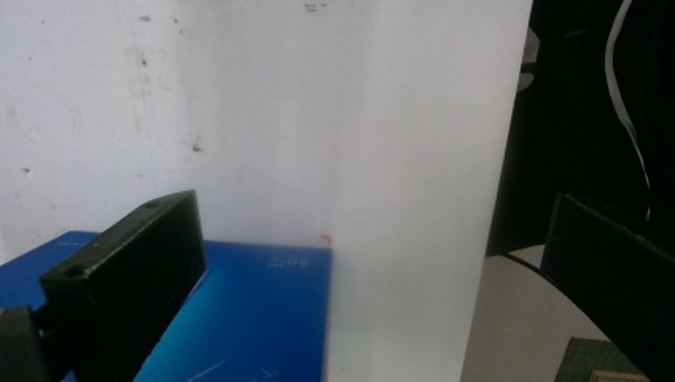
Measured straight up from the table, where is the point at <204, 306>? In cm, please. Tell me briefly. Its height is 9 cm.
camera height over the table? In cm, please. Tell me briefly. It's 28 cm up.
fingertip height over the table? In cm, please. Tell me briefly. I'd estimate 18 cm.
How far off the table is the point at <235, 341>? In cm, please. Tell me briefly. It's 12 cm up.
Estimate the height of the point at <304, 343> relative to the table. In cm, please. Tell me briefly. It's 12 cm up.
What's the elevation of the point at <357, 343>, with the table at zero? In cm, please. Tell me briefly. Its height is 0 cm.
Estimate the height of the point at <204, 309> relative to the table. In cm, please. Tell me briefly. Its height is 10 cm.
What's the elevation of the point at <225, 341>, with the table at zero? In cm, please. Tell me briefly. Its height is 12 cm.
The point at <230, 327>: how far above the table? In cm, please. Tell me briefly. Its height is 11 cm.
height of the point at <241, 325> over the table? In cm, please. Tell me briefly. Its height is 11 cm.
